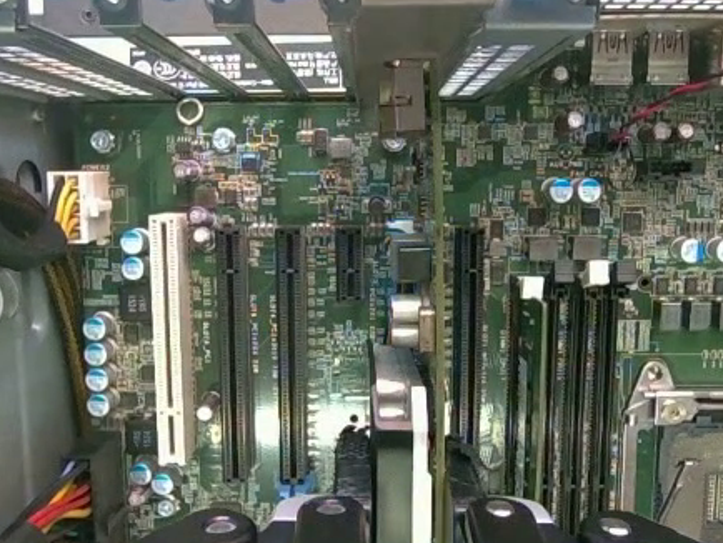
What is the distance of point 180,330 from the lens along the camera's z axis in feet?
0.728

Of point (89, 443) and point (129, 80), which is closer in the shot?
point (129, 80)

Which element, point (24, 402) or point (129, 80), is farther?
point (24, 402)

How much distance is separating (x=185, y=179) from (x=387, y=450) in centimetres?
13.0

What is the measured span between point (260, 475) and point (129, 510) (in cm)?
4.8

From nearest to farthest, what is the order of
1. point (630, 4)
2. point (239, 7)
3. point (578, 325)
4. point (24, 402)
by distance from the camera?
1. point (239, 7)
2. point (630, 4)
3. point (24, 402)
4. point (578, 325)

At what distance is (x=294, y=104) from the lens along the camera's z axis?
0.223 m

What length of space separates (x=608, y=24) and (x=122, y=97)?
0.155 metres

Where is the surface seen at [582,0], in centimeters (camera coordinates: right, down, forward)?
(3.9, -4.8, 11.3)

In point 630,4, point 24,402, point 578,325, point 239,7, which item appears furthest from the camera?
point 578,325

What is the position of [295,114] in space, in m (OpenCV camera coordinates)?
(-0.022, -0.054, 0.223)

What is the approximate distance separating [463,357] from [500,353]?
0.013 meters

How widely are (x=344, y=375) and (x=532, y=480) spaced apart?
0.078 m

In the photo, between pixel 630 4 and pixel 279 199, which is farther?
pixel 279 199

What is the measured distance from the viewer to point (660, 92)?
22.0cm

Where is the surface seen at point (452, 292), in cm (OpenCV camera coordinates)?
(3.2, 0.7, 22.9)

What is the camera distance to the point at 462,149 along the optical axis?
0.734 ft

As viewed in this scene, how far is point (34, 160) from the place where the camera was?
213 mm

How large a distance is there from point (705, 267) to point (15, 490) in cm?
24.0

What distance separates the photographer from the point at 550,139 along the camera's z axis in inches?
8.78

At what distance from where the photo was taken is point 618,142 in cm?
20.6

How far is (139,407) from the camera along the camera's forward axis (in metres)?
0.237

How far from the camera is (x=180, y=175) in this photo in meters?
0.217
